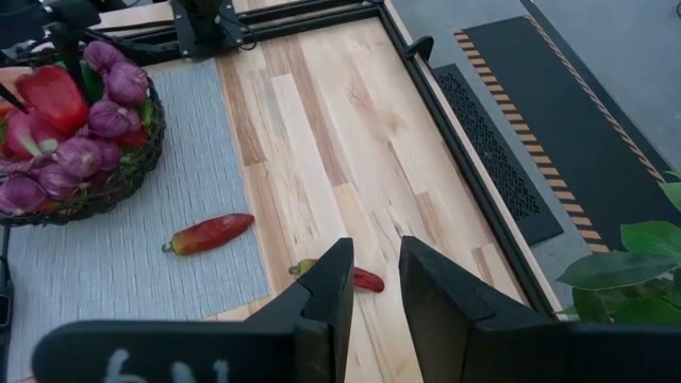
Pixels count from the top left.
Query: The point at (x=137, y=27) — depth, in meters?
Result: 0.722
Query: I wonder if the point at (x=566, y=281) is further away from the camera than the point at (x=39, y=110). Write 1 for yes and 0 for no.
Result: 0
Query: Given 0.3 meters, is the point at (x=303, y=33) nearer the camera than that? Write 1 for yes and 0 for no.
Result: 0
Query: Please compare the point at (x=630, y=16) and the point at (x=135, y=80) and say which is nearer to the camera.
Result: point at (x=135, y=80)
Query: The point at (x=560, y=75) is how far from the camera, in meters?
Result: 1.801
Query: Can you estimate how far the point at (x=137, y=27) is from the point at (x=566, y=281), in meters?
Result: 0.874
